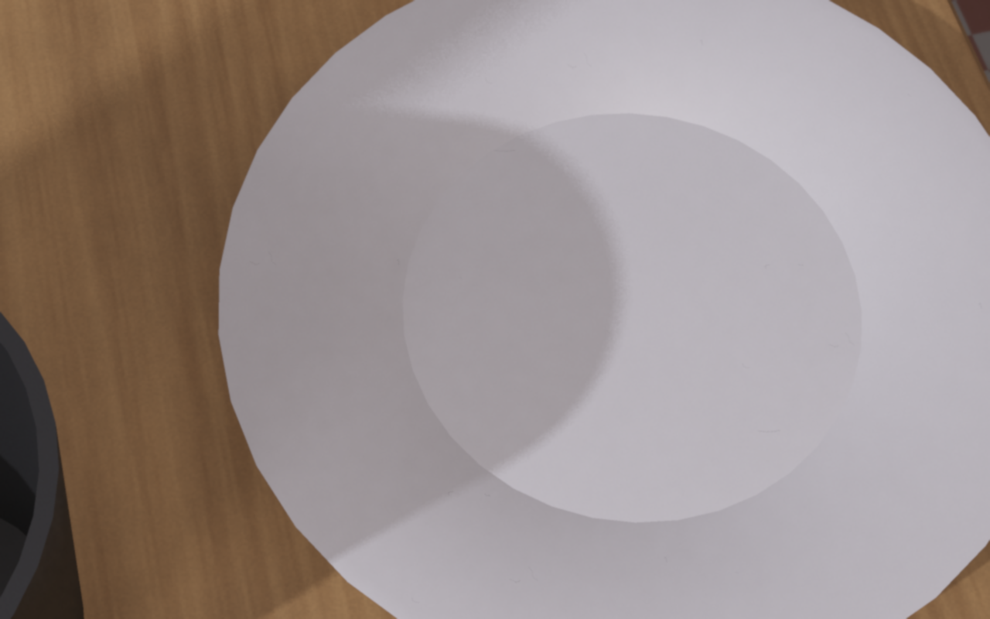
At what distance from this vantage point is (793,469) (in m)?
0.341

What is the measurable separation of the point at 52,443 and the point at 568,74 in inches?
6.62

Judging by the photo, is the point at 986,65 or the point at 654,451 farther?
the point at 986,65

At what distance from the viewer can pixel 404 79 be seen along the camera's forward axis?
374 mm

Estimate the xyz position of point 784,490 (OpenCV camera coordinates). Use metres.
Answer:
(0.059, 0.037, 0.337)

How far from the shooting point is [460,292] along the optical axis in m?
0.359

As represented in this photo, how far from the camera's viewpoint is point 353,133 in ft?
1.206

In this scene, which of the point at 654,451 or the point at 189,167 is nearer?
the point at 654,451

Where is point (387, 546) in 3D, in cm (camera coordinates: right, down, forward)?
(-2.1, 4.6, 32.3)

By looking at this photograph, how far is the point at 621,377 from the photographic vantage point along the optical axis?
13.78 inches

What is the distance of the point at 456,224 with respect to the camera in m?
0.367

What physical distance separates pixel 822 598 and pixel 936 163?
0.343 feet

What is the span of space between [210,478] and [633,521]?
8.7cm

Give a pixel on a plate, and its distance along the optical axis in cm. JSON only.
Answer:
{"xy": [621, 313], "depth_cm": 35.7}

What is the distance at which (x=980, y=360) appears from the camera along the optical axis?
0.344m

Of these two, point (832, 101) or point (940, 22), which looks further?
point (940, 22)

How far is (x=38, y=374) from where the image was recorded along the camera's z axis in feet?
0.857

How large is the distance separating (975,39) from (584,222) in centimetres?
118.1
